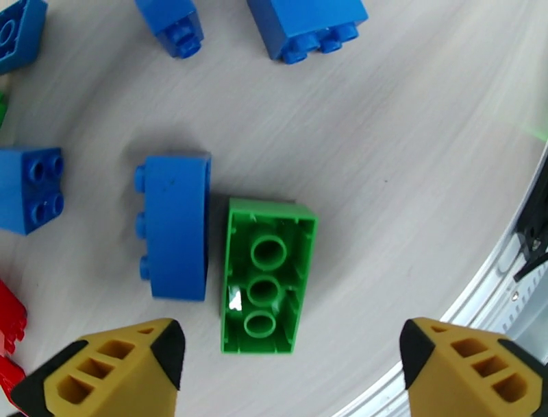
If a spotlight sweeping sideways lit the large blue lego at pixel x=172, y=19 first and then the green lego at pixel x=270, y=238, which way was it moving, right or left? Right
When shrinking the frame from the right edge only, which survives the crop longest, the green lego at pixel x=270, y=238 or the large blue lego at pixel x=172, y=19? The large blue lego
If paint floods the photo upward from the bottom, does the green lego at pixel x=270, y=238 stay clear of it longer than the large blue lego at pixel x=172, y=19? No
